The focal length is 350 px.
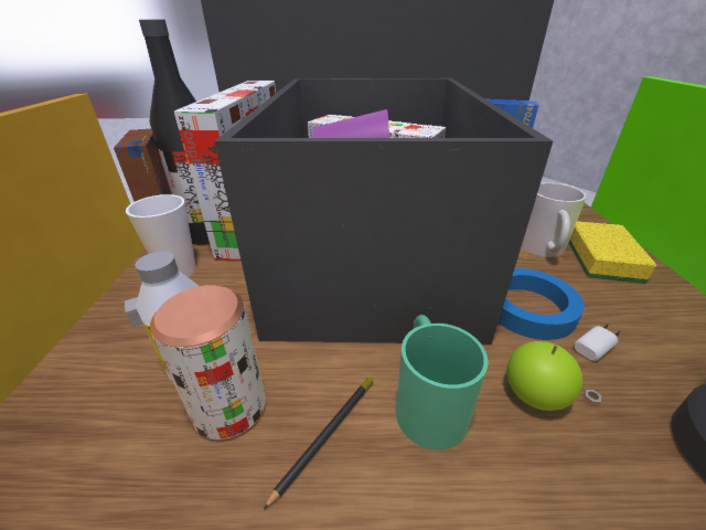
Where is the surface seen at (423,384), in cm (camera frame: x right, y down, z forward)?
(5.1, 8.8, 25.9)

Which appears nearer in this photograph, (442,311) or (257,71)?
(442,311)

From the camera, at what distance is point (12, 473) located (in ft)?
0.931

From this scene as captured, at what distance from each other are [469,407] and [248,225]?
0.238 m

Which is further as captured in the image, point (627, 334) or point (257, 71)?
point (257, 71)

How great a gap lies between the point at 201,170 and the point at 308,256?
0.228 metres

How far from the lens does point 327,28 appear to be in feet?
2.786

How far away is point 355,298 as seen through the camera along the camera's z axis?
14.19 inches

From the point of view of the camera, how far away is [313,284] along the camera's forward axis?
35.2cm

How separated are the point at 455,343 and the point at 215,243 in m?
0.373

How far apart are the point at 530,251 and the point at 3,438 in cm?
64.8

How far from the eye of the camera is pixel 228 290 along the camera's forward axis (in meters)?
0.280

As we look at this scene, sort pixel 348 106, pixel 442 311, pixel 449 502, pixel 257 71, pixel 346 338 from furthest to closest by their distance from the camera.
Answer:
pixel 257 71, pixel 348 106, pixel 346 338, pixel 442 311, pixel 449 502

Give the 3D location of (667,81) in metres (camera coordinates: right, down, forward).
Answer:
(0.531, -0.310, 0.597)

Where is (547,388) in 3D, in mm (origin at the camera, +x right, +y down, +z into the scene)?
(163, 103, 297)

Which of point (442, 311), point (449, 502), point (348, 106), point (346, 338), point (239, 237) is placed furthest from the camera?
point (348, 106)

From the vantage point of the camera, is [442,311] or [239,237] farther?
[442,311]

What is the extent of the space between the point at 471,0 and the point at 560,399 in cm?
90.0

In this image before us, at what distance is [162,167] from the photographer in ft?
1.763

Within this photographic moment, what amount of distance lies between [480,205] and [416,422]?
187 mm

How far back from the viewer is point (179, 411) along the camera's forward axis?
32.8cm

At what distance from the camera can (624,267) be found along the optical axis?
475mm

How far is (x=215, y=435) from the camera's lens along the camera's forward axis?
0.975ft
